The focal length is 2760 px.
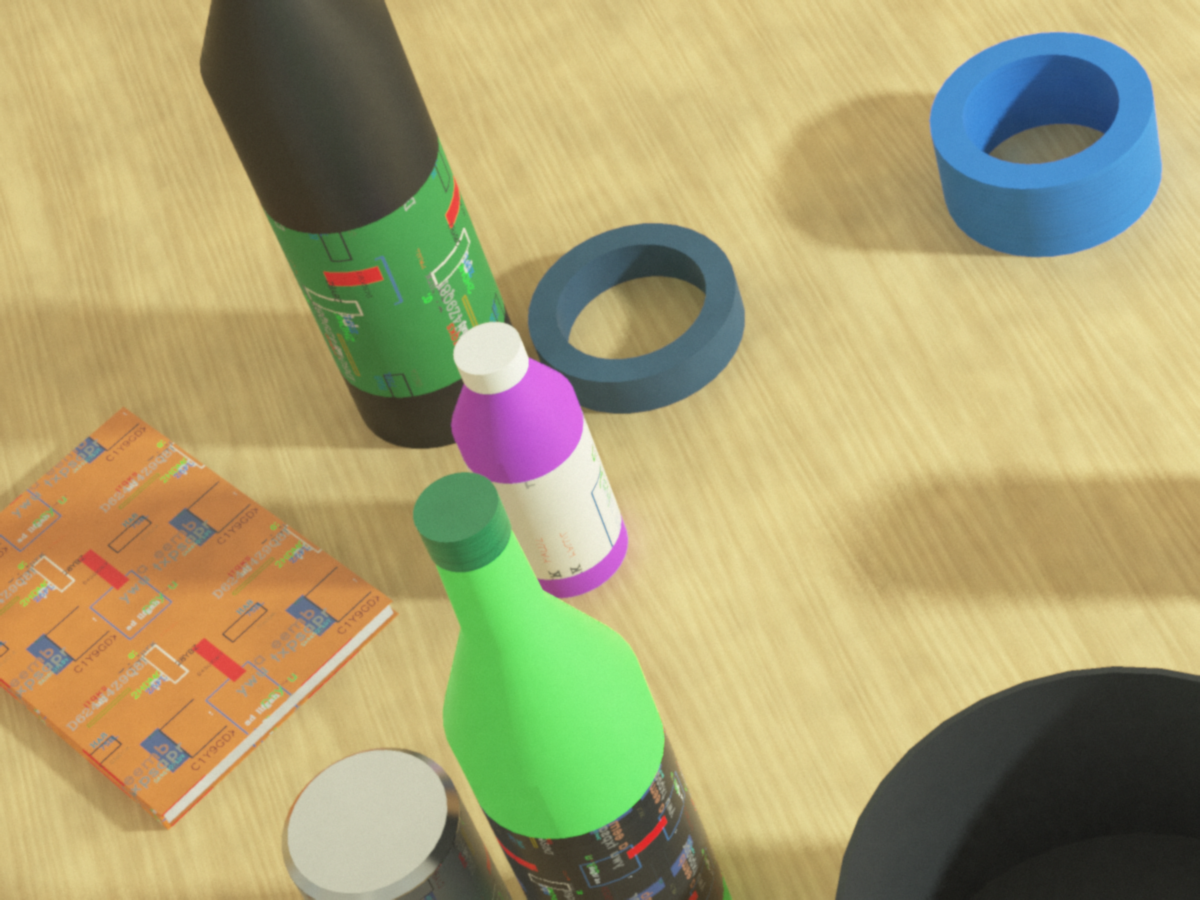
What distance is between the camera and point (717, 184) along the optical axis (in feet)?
4.707

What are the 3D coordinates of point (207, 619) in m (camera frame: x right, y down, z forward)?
(-0.187, 0.081, 1.314)

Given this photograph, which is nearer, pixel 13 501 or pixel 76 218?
pixel 13 501

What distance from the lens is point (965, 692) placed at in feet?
3.929

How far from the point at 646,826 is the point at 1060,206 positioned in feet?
1.429

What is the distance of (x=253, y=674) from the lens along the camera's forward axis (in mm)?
1285

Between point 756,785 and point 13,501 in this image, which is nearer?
point 756,785

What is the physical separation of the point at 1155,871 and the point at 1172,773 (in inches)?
1.94

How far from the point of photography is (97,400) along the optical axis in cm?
144.3

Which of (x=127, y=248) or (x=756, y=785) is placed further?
(x=127, y=248)

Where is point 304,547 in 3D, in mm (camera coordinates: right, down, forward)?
(-142, 47, 1328)

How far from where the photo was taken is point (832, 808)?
3.860 feet

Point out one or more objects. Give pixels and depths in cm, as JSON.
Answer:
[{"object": "bottle", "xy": [537, 461], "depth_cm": 121.2}]

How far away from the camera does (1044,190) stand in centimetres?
131.2

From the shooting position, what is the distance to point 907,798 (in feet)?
3.467

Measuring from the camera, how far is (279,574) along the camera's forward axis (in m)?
1.321

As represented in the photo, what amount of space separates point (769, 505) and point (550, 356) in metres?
0.140

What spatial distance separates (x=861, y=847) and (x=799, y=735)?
0.566 ft
